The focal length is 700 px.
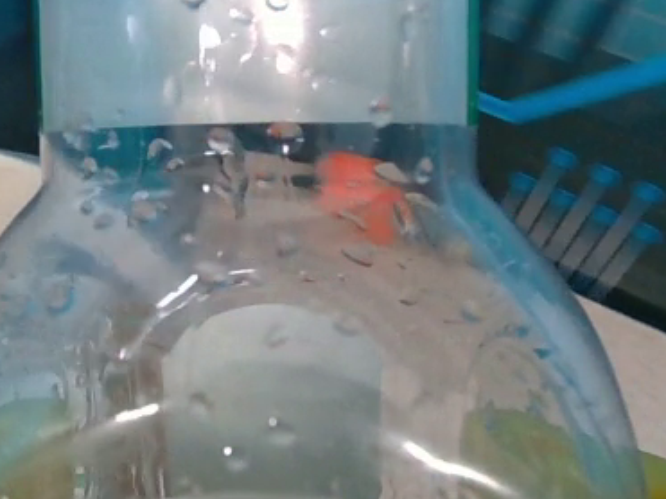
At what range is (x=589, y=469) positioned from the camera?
0.078 metres

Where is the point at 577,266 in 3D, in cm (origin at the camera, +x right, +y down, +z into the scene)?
(22.8, 1.4, 69.0)

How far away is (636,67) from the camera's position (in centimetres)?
54.2

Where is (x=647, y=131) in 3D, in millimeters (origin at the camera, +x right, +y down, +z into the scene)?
(248, -94, 574)

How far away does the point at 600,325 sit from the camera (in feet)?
2.201

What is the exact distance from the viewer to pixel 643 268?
664 millimetres

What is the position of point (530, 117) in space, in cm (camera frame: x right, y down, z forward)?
(16.6, -11.2, 60.3)

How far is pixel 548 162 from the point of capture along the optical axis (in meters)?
0.625

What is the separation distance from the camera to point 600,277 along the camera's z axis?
689mm

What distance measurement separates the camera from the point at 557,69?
0.565 m

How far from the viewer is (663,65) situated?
535 mm

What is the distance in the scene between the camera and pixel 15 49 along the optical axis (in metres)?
0.417
